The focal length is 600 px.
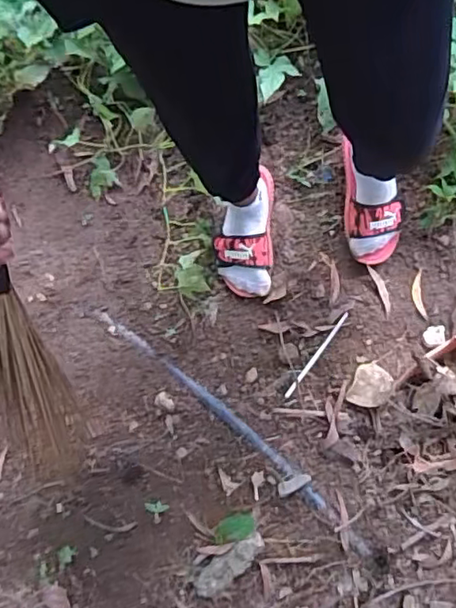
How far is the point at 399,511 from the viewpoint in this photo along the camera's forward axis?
1024mm

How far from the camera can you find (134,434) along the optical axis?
120.6 cm

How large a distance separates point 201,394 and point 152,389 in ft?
0.33

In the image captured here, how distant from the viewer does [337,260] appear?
1174 millimetres

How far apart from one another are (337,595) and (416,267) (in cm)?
61.7

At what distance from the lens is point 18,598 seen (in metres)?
1.17

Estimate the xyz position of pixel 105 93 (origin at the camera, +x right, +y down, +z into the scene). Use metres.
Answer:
(-0.255, -0.446, 1.311)

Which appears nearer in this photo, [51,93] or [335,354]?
[335,354]

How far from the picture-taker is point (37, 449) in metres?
1.21

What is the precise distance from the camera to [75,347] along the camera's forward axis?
50.17 inches

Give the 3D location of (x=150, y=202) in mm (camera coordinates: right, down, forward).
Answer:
(-159, -214, 1291)

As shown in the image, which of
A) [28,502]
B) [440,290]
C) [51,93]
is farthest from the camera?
[51,93]

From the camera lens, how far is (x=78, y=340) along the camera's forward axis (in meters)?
1.28

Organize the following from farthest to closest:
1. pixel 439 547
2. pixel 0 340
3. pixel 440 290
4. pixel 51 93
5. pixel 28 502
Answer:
pixel 51 93
pixel 28 502
pixel 440 290
pixel 439 547
pixel 0 340

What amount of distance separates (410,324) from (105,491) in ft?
2.18

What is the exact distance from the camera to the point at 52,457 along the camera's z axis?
3.977 feet

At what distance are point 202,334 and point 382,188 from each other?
0.45 metres

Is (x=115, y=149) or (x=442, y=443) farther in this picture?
(x=115, y=149)

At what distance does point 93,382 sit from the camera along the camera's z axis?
1249 mm

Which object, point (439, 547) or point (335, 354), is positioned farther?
point (335, 354)

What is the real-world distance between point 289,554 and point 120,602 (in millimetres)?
318

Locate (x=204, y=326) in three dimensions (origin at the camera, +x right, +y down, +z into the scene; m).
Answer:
(-0.044, 0.045, 1.210)

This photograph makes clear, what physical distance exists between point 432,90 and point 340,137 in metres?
0.58
